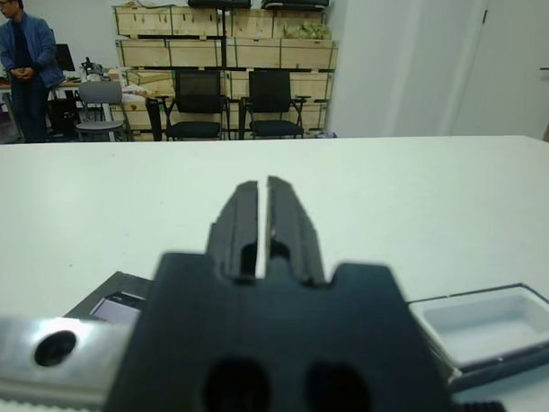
For this image, is the camera closer to the spot at pixel (497, 66) or not, when compared with the person at (18, 55)?
A. Yes
B. No
B.
So how far is the spot at pixel (221, 43) from the person at (18, 55)?
A. 6.8 meters
B. 2.6 meters
C. 4.2 meters
D. 1.6 meters
D.
How far into the scene is the spot at pixel (498, 40), counting from the camera?
A. 3.6 meters
B. 1.3 meters
C. 2.2 meters
C.
For this image, determine the depth of the spot at pixel (31, 275).
A. 0.1 meters
B. 0.2 meters
B.
I need the actual distance from the spot at pixel (206, 103) to the spot at pixel (259, 99), not the on-screen one.
A. 0.7 meters
B. 0.5 meters
B.
How far does the spot at pixel (259, 99) lie from the point of view of this shot?
A. 1.3 meters
B. 2.4 meters
B.
How much extra distance from the camera does the spot at pixel (221, 43) have compared with the spot at pixel (132, 247)?
A. 5.7 meters
B. 1.4 meters
C. 3.6 meters
D. 2.2 meters
D.
What's the spatial distance between the spot at pixel (132, 247) and the spot at pixel (498, 40)?
A. 0.6 meters
B. 1.4 meters
C. 3.0 meters
D. 6.6 meters
C.
